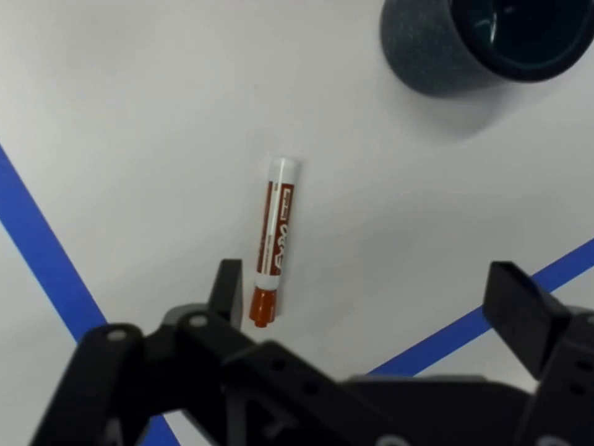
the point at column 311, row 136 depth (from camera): 12.9 in.
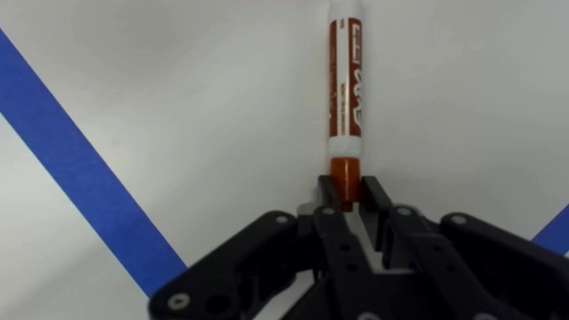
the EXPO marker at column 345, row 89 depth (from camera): 6.7 in.
